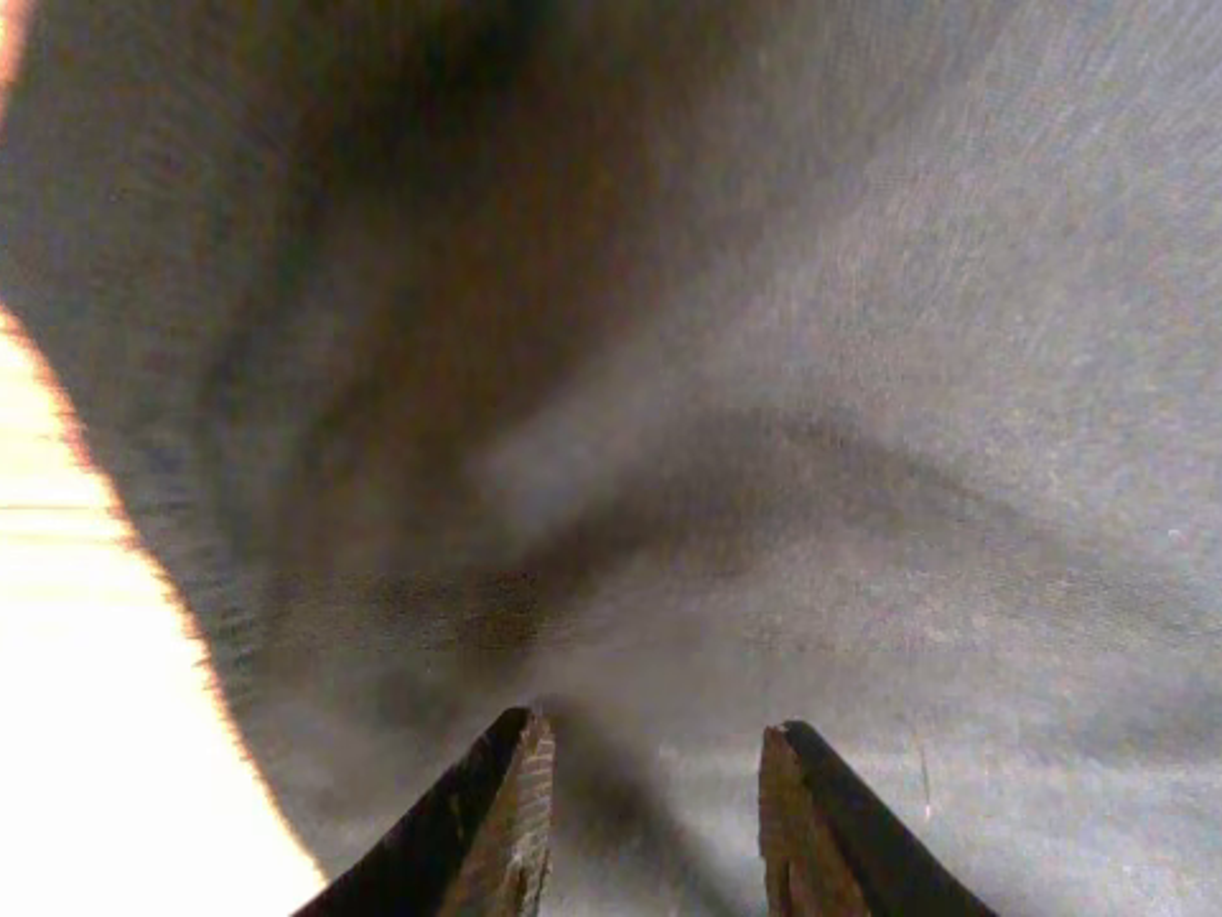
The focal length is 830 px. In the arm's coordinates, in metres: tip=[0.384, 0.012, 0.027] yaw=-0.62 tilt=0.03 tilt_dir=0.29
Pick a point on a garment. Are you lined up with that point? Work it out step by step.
Garment: pixel (706, 370)
Going straight down, the gripper lands at: (652, 580)
Offset right in the image ≈ 0.007 m
Offset up in the image ≈ 0.035 m
Image right, in the arm's axes = (cos(yaw), sin(yaw)) = (cos(-0.62), sin(-0.62)) = (0.814, -0.581)
Image up, in the arm's axes = (-sin(yaw), cos(yaw)) = (0.581, 0.814)
Move = offset right × image right + offset up × image up = 0.007 × (0.814, -0.581) + 0.035 × (0.581, 0.814) = (0.026, 0.024) m
New position = tip + move = (0.384, 0.012) + (0.026, 0.024) = (0.410, 0.036) m
Length of the move = √(0.026² + 0.024²) = 0.035 m
Lined up (within 0.02 m)? 0.035 ≥ 0.02, so no
